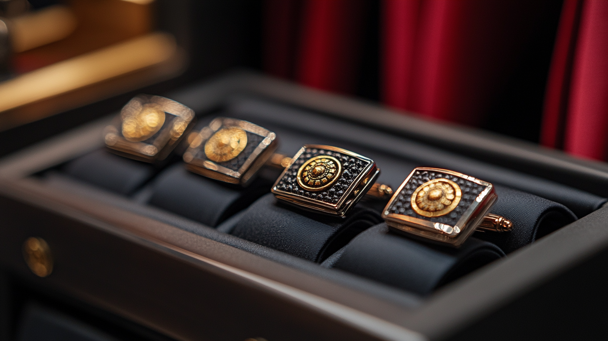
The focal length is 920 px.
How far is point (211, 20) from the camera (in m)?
0.26
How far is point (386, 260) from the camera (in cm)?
16.2
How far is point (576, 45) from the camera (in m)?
0.20
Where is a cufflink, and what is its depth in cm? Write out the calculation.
Location: (443, 206)
Opposite edges: (387, 204), (511, 223)
Apparent size = sqrt((511 - 387)**2 + (223 - 204)**2) = 125 px
Real size ~ 2.2 cm
Distance from the camera = focal length * real size / apparent size = 920 * 2.2 / 125 = 16.2 cm
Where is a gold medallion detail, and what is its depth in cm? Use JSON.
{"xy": [436, 198], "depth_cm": 16.4}
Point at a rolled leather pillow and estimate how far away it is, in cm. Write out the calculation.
Location: (410, 259)
Opposite edges: (324, 262), (502, 255)
Apparent size = sqrt((502 - 324)**2 + (262 - 255)**2) = 178 px
Real size ~ 3.2 cm
Distance from the camera = focal length * real size / apparent size = 920 * 3.2 / 178 = 16.5 cm
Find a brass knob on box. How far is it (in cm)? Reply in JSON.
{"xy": [37, 256], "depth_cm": 18.6}
